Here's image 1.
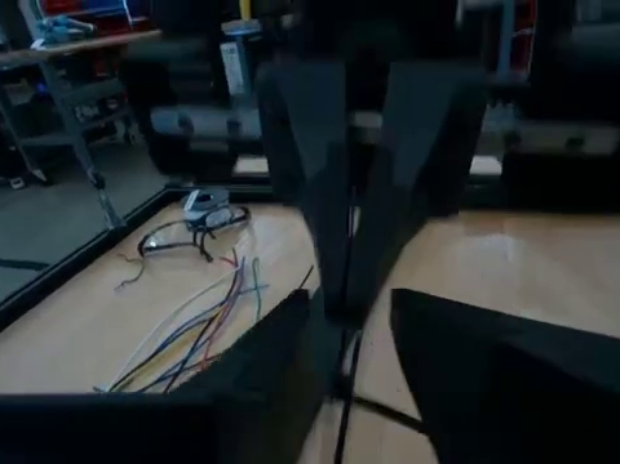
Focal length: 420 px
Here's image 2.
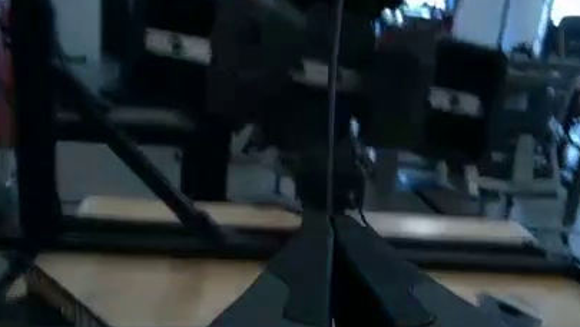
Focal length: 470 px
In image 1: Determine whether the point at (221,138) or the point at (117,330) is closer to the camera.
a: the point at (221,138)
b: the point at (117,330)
a
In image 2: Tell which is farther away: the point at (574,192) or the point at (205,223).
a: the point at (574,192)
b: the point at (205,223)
a
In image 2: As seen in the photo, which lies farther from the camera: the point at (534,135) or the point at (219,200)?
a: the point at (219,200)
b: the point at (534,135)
b
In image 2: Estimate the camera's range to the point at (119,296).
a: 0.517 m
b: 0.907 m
a
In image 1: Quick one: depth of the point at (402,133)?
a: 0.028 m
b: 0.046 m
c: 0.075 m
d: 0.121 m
d
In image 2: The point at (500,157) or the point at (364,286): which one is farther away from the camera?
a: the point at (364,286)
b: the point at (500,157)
b
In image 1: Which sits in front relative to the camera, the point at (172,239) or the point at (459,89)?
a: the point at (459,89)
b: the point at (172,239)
a
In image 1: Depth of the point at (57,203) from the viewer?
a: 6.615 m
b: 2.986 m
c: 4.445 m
b
